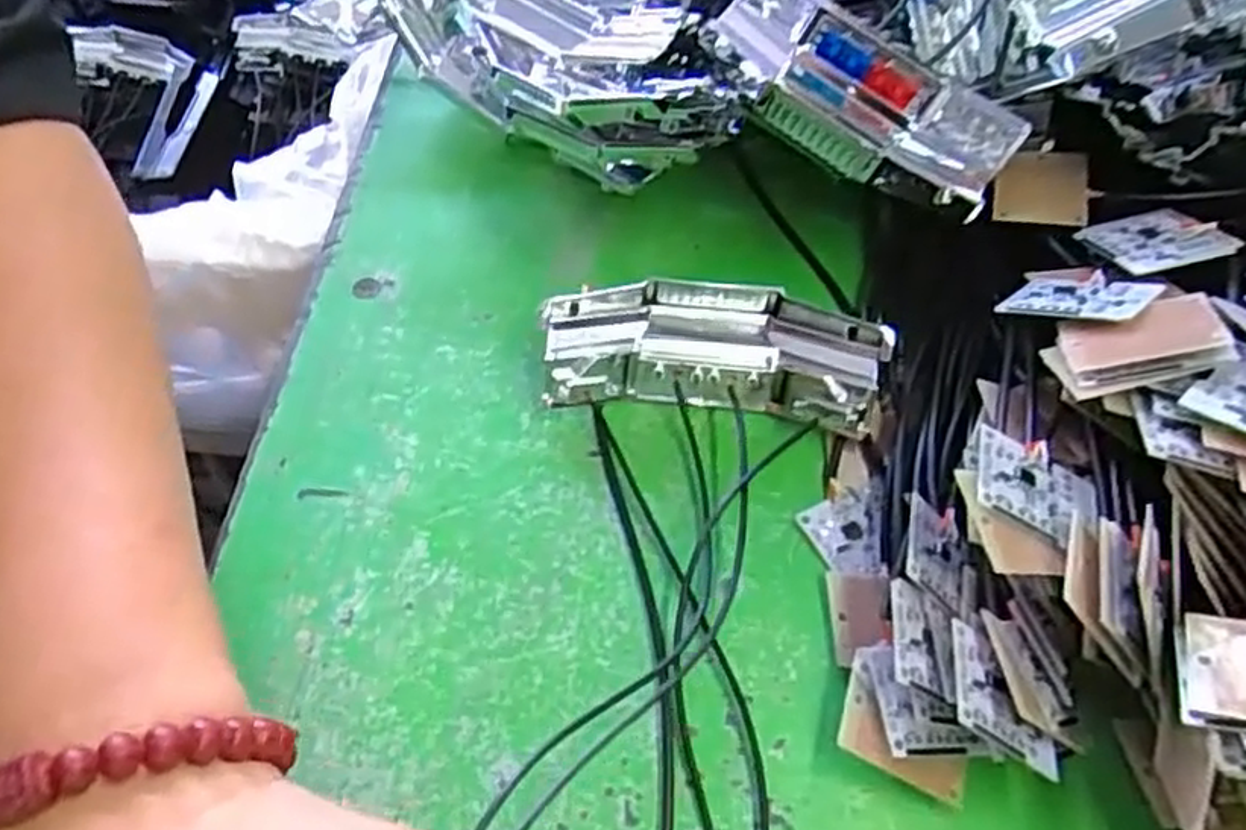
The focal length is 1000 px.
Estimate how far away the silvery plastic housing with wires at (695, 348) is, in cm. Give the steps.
Edge pixels: (541, 326), (889, 362)
True span ≈ 10.6 cm
Apparent span = √((889 − 541)² + (362 − 326)²) = 350 px
Depth = focal length × true span ÷ apparent span = 1000 × 10.6 ÷ 350 = 30.3 cm
